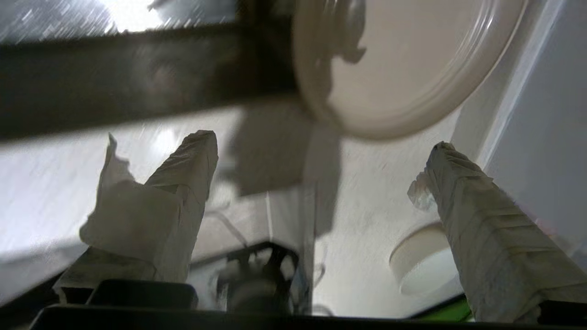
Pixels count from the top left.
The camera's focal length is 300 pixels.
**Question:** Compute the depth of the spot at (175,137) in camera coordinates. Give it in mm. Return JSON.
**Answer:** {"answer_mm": 248}

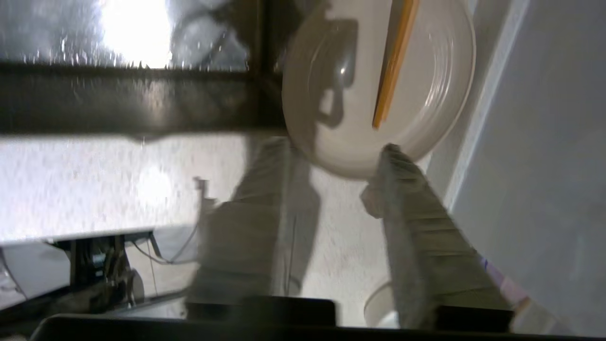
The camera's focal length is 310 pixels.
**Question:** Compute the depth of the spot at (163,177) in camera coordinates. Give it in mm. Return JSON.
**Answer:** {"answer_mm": 289}

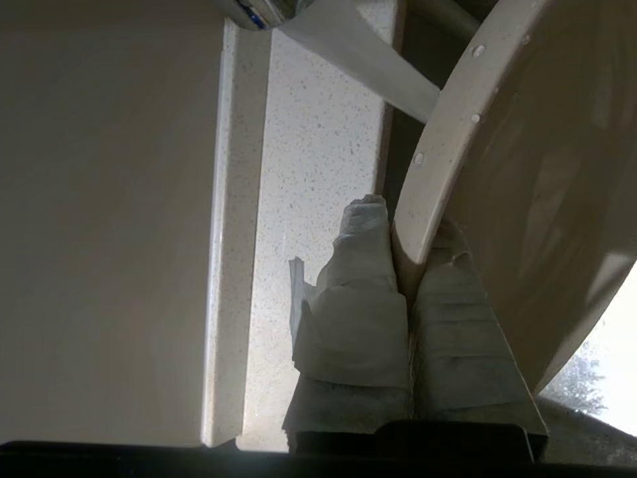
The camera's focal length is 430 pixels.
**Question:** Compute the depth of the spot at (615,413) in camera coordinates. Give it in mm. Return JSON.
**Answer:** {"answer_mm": 397}

